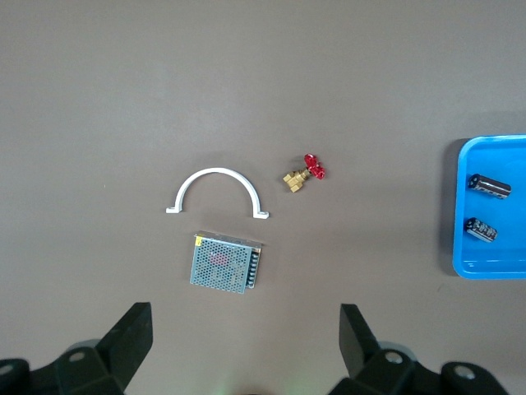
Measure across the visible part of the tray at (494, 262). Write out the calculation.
Actual span ≈ 26.5 cm
Edge pixels: (489, 136), (489, 279)
Span in pixels = 279 - 136 = 143 px
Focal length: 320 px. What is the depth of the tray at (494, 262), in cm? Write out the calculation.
Depth = focal length * actual span / span in pixels = 320 * 26.5 / 143 = 59.3 cm
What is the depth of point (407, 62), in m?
0.566
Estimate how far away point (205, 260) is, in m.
0.621
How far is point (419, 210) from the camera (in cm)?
60.8
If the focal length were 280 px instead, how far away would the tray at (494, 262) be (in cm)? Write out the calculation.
Depth = focal length * actual span / span in pixels = 280 * 26.5 / 143 = 51.9 cm
